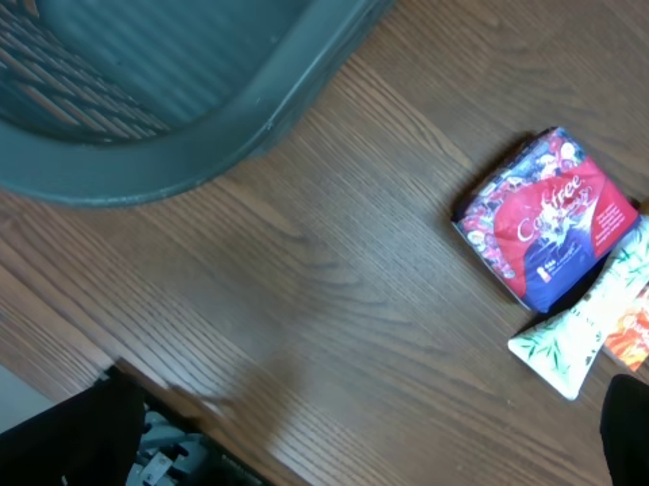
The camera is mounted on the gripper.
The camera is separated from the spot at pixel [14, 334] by 16.3in.
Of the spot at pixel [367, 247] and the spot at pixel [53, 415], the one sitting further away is the spot at pixel [367, 247].
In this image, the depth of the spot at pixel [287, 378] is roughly 16.6in.
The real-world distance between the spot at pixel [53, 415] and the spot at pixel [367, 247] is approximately 14.0in.
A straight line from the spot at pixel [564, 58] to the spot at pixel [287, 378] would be 16.5in long.
